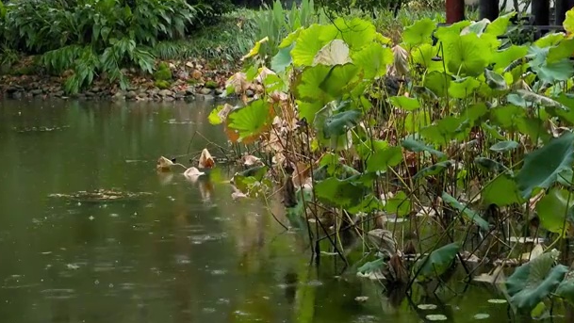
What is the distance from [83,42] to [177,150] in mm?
10055

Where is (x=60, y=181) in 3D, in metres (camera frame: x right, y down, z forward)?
(-2.06, 0.18, 11.47)

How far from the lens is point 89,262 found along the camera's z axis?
7.84 metres

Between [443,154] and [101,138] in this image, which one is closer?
[443,154]

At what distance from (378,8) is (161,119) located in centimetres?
1097

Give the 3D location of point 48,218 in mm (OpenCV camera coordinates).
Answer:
(-1789, 425, 9457)

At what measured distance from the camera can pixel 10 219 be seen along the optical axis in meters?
9.40

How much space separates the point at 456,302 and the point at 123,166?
21.1 feet

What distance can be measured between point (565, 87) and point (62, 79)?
16267 millimetres

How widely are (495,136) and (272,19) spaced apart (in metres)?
16.1

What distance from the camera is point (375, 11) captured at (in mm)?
27737

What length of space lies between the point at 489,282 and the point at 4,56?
18.2 metres

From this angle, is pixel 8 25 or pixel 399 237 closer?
pixel 399 237

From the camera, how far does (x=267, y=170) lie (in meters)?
10.0

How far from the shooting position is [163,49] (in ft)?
77.9

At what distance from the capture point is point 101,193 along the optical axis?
10678 millimetres

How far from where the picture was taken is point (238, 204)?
1019cm

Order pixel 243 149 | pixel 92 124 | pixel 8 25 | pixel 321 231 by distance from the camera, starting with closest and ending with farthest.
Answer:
pixel 321 231, pixel 243 149, pixel 92 124, pixel 8 25

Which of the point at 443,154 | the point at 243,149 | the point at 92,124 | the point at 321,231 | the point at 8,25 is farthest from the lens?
the point at 8,25

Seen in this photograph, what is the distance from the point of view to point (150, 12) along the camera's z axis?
23.5 meters

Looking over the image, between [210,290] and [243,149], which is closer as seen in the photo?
[210,290]

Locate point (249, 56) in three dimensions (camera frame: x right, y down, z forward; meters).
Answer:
(-0.33, -0.92, 10.99)

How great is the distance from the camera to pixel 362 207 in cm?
731
